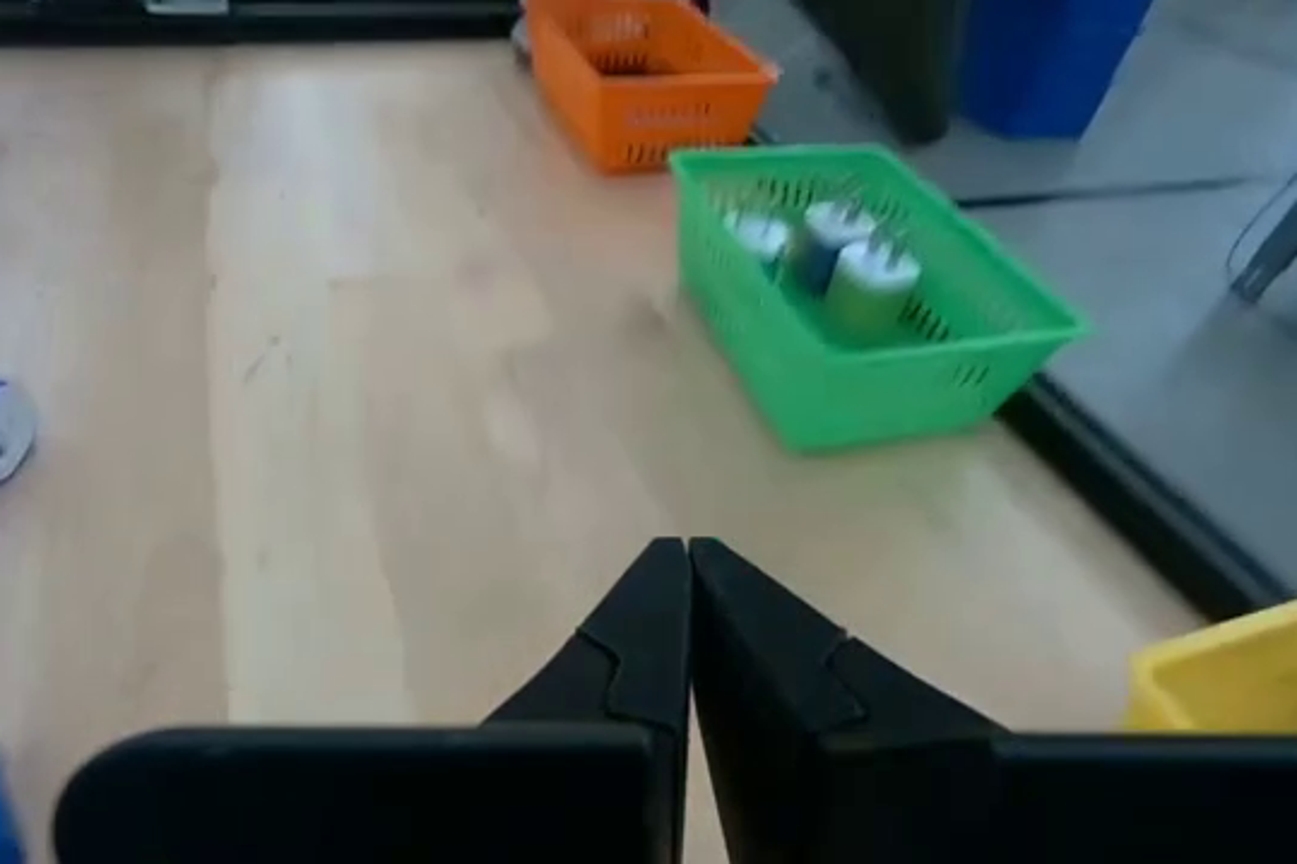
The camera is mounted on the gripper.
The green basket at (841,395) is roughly 5.3 in across.
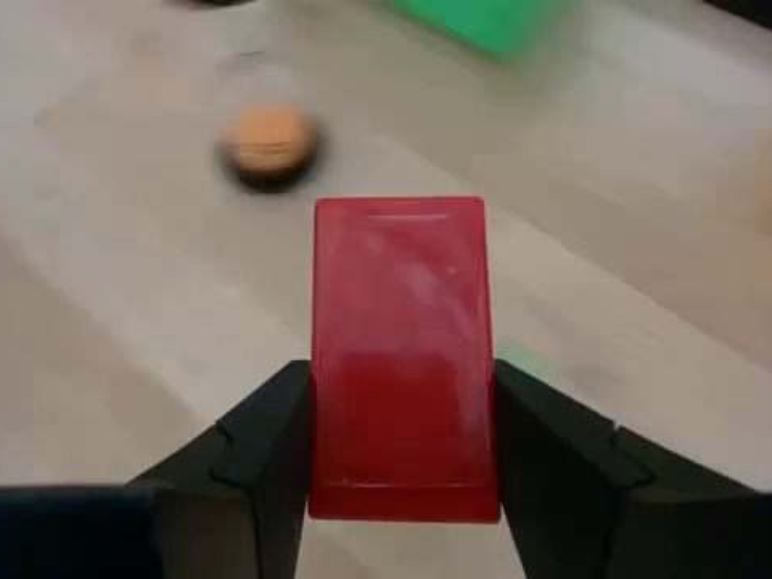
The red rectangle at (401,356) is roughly 1.3 in across.
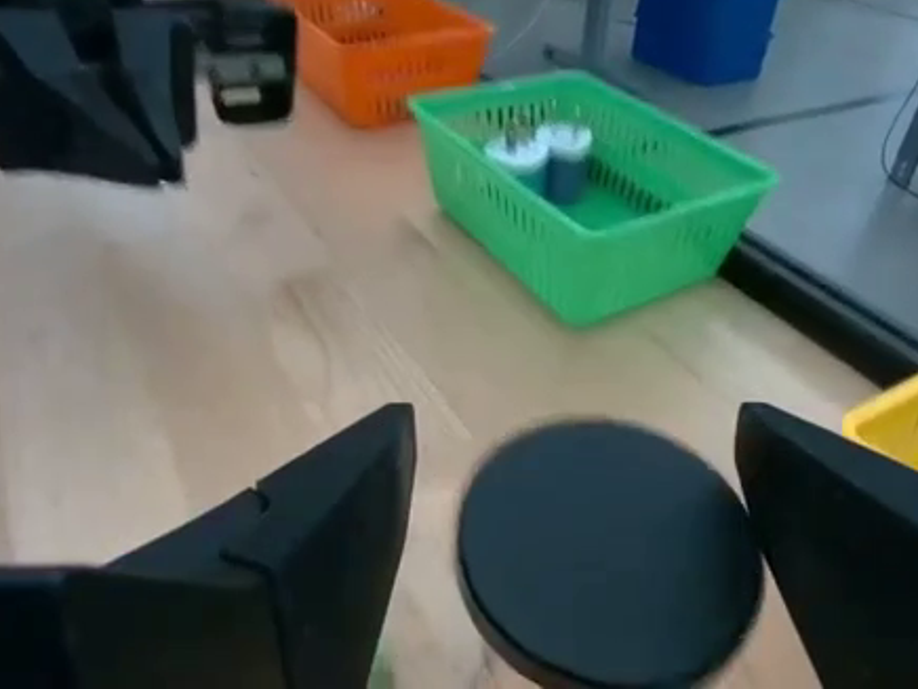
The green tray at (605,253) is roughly 6.7 in across.
